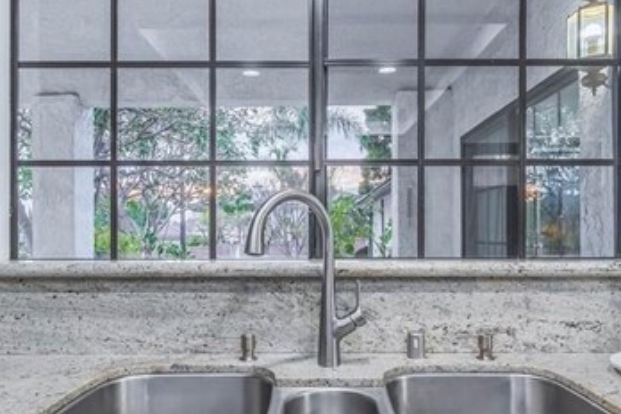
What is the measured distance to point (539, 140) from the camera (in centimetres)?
155

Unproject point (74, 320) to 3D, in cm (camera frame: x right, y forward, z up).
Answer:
(-56, 138, -27)

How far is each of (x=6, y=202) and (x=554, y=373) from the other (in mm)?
1348

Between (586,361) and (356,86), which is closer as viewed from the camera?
(586,361)

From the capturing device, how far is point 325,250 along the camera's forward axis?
1.25 metres

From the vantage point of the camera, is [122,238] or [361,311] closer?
[361,311]

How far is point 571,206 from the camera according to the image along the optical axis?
154 centimetres

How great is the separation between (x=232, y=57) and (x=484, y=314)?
0.91 meters

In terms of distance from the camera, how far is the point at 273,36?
1.58 metres

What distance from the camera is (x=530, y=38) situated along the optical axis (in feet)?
5.12

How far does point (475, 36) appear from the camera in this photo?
1582 mm

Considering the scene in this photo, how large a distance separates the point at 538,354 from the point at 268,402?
2.08ft

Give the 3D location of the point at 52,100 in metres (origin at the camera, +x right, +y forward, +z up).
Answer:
(-0.68, 1.58, 0.28)

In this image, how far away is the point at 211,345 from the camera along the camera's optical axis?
4.51ft

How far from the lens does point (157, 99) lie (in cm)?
156

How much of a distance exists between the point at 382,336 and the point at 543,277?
395 millimetres

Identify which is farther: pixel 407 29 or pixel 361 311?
pixel 407 29

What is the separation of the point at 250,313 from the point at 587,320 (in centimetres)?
79

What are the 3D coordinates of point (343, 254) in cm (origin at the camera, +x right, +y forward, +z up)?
(9, 152, -12)

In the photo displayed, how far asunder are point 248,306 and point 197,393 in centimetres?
23

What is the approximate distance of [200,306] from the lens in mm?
1385
